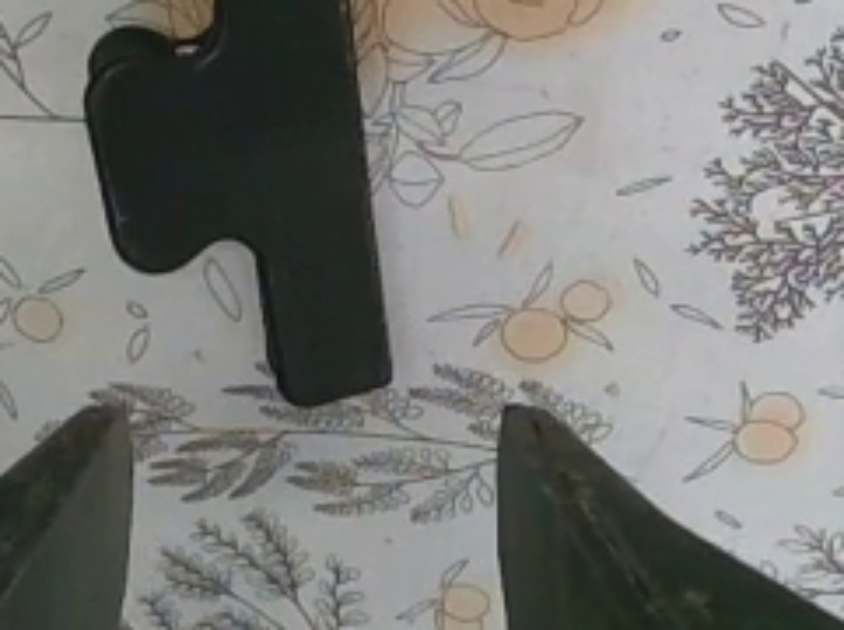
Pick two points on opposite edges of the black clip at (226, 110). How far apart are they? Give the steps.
Real size ≈ 4.3 cm
Edges: (89, 126), (357, 96)
Size in the image = √((357 - 89)² + (126 - 96)²) = 270 px
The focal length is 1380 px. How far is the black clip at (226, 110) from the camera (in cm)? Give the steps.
Distance = focal length · real size / size in the image = 1380 · 4.3 / 270 = 22.0 cm
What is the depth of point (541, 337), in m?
0.24
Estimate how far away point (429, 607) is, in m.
0.27
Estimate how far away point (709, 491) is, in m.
0.26
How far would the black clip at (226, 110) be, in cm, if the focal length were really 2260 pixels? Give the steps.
Distance = focal length · real size / size in the image = 2260 · 4.3 / 270 = 36.0 cm
